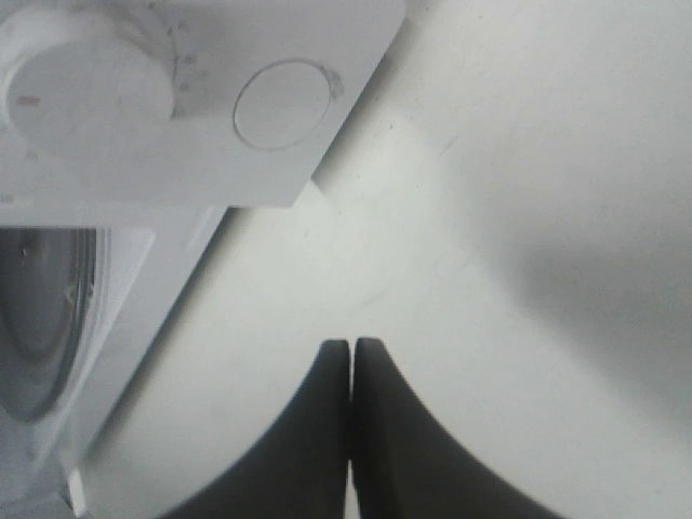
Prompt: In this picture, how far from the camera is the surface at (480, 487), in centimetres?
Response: 6.7 centimetres.

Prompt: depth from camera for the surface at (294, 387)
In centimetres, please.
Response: 24.3 centimetres.

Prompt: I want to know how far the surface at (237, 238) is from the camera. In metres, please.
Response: 0.277 metres.

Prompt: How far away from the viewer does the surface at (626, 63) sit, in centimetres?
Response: 14.5 centimetres.

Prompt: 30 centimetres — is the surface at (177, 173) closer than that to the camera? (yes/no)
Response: Yes.

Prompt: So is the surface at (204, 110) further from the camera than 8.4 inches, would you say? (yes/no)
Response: No.

